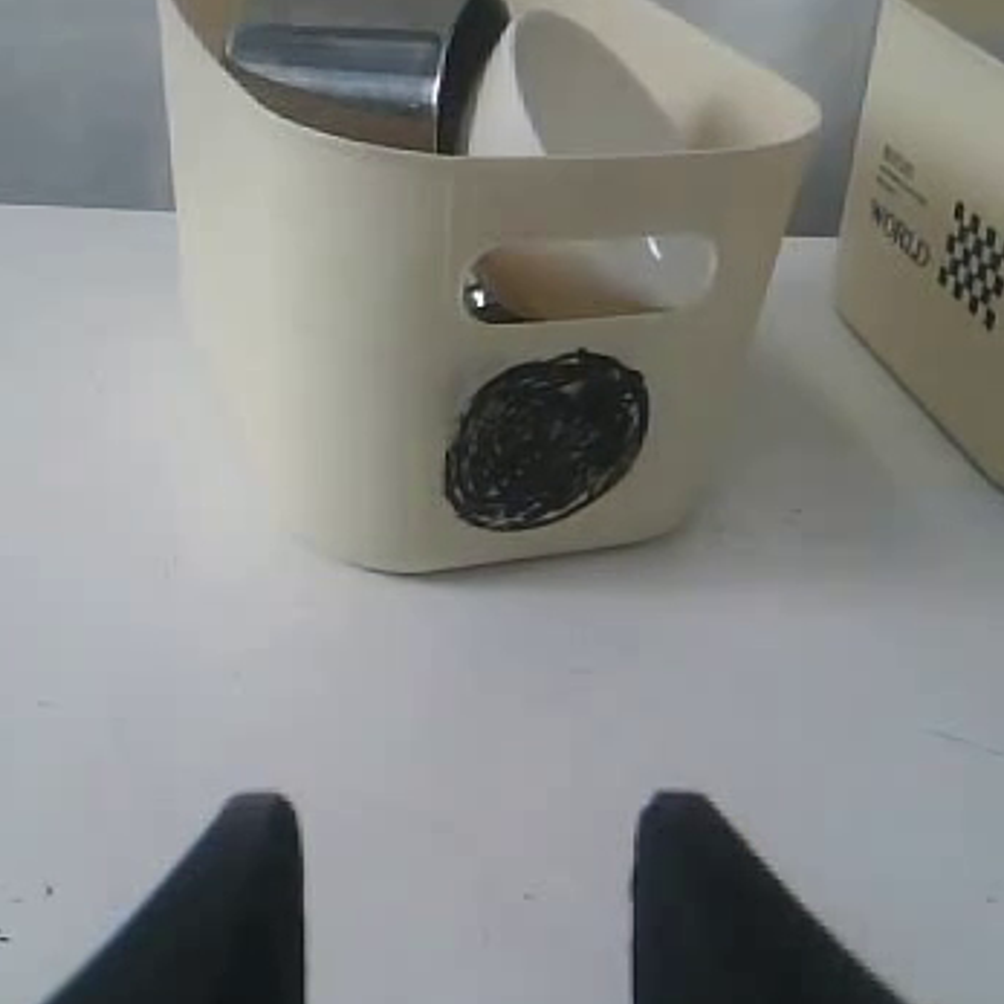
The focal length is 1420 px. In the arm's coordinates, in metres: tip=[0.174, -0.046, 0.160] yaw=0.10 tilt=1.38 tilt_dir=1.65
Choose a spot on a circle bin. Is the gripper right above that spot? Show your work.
Circle bin: at (339, 374)
Going straight down, the gripper lands: below the image
Gap right in the image ≈ -0.023 m
Gap up in the image ≈ 0.284 m
Image right, in the arm's axes = (cos(yaw), sin(yaw)) = (cos(0.10), sin(0.10)) = (0.995, 0.100)
Image up, in the arm's axes = (-sin(yaw), cos(yaw)) = (-0.100, 0.995)
Move = gap right × image right + gap up × image up = -0.023 × (0.995, 0.100) + 0.284 × (-0.100, 0.995) = (-0.051, 0.280) m
Target = tip + move = (0.174, -0.046) + (-0.051, 0.280) = (0.123, 0.234) m
Distance to move = √((-0.051)² + 0.280²) = 0.285 m
Lined up (within 0.02 m)? 0.285 ≥ 0.02, so no
